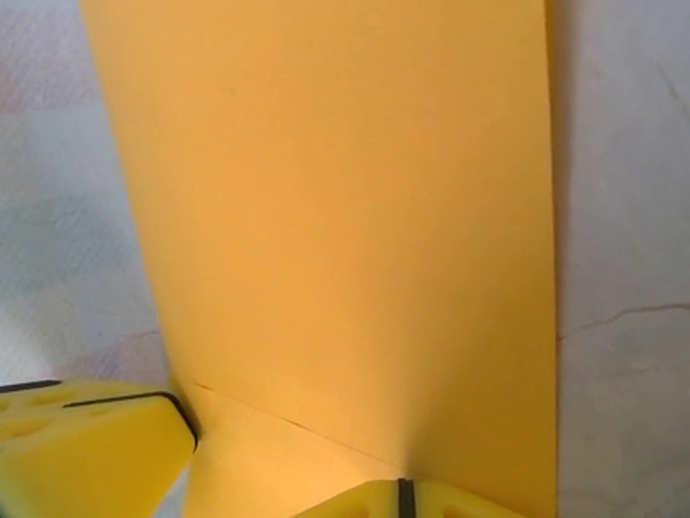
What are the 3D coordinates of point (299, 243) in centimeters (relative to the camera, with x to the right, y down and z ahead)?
(-0.7, -0.2, 9.5)

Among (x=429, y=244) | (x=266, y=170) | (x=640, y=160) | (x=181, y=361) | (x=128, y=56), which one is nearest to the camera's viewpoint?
(x=640, y=160)

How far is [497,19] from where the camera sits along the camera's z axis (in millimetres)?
61

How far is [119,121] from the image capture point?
0.417ft

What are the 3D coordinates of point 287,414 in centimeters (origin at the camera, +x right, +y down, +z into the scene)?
(-1.0, 2.8, 11.3)

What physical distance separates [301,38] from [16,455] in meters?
0.088

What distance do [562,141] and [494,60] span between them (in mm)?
11

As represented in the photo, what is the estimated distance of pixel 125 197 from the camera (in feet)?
0.443

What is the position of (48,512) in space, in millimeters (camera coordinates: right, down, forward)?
(-53, 46, 115)

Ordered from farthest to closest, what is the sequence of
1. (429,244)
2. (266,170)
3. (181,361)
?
(181,361) → (266,170) → (429,244)

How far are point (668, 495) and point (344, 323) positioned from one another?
0.049m

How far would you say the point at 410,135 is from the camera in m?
0.073

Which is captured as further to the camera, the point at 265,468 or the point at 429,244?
the point at 265,468

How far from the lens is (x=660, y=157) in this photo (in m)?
0.053

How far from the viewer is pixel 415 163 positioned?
0.242ft

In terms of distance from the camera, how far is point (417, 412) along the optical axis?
87 mm

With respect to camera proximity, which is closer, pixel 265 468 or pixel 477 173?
pixel 477 173

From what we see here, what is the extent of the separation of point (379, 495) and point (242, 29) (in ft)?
0.221

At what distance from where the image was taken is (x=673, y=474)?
60mm

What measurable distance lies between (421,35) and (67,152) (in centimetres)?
11.0

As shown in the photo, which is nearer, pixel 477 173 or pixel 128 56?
pixel 477 173

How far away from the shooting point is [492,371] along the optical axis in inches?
2.92
